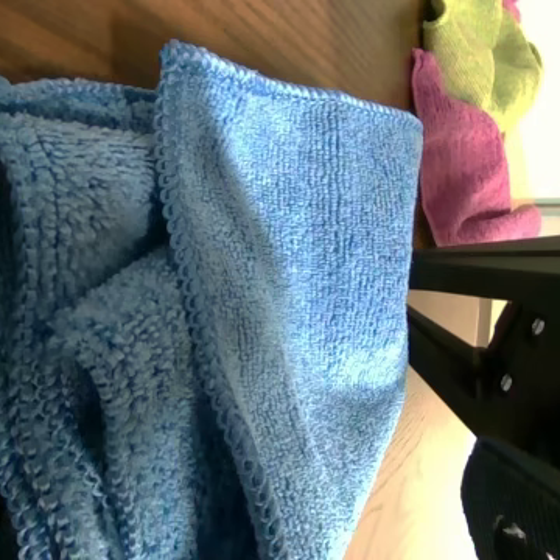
the blue cloth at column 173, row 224 forward separation from the fingertips along the gripper's pointing direction = 2.5 centimetres
the blue cloth lateral offset from the gripper axis = 1.0 centimetres to the left
gripper-frame up/down to the blue cloth = 3.8 centimetres up
